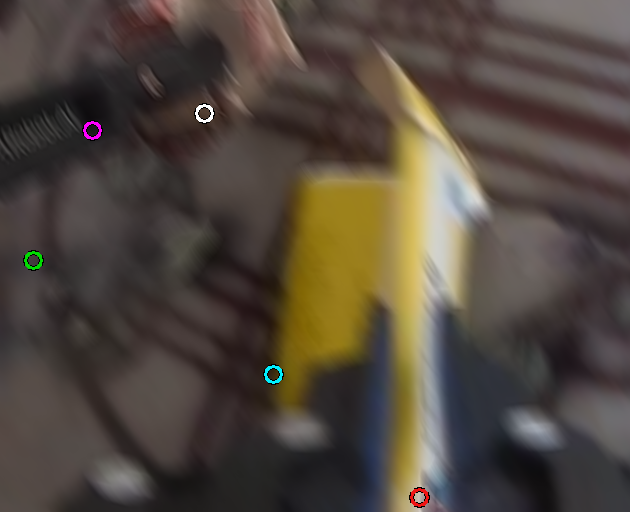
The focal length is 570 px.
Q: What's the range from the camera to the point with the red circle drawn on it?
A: 9.3 centimeters
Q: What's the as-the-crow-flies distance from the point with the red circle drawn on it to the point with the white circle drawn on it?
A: 13.5 centimeters
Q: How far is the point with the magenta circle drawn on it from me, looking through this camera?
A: 11.9 centimeters
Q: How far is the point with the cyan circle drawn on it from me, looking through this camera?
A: 22.7 centimeters
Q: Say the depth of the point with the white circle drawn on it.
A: 18.0 centimeters
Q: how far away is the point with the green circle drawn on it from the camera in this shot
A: 29.9 centimeters
